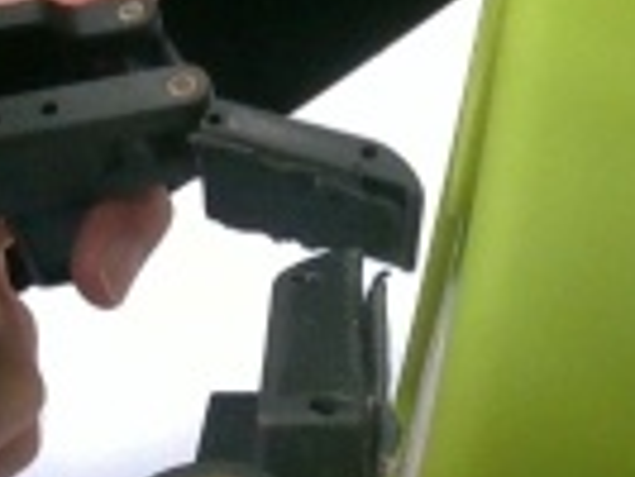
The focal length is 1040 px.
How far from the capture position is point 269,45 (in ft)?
4.195

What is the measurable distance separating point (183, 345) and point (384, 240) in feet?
0.958

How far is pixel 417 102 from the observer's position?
0.551 meters

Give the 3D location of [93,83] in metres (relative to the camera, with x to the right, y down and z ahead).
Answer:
(-0.039, -0.027, 0.180)

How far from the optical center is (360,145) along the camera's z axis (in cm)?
17.1

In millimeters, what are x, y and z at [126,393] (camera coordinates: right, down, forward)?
(-83, 67, 447)

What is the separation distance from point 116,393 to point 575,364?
1.360 feet

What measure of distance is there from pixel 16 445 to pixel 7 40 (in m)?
0.090

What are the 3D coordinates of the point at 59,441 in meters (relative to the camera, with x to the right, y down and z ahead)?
(-0.111, 0.087, 0.442)

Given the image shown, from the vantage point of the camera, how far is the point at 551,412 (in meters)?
0.054

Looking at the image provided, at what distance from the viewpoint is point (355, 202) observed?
170 mm

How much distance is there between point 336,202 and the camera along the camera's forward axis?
172 mm

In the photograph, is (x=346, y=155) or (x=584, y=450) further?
(x=346, y=155)

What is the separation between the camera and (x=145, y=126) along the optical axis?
177 mm

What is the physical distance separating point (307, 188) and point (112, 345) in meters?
0.331

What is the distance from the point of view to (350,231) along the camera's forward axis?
0.177m

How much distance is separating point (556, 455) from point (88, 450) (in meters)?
0.394

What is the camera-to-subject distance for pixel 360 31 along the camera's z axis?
1363 mm

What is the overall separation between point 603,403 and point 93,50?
5.92 inches

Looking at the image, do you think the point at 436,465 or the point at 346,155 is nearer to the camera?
the point at 436,465

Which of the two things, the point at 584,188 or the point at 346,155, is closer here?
the point at 584,188
